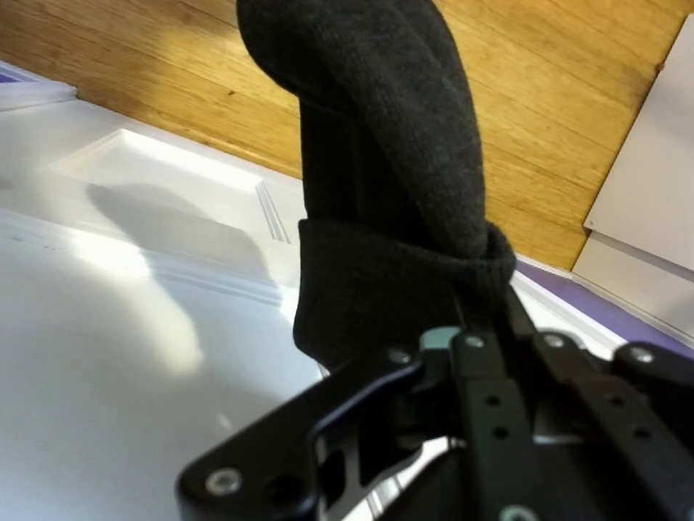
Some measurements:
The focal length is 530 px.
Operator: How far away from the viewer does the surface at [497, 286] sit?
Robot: 157 millimeters
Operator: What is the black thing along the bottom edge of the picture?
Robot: It's a black mechanical gripper with visible screws.
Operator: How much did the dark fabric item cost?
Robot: I can't tell its price from a photo.
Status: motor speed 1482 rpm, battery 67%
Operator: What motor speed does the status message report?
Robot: 1482 rpm
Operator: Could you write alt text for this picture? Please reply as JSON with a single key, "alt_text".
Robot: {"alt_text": "A black gripper holds a dark fabric item near a white panelled surface, with a wooden floor beyond."}
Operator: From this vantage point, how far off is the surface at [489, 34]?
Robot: 1423 millimeters
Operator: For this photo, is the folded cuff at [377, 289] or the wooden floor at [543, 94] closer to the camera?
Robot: The folded cuff
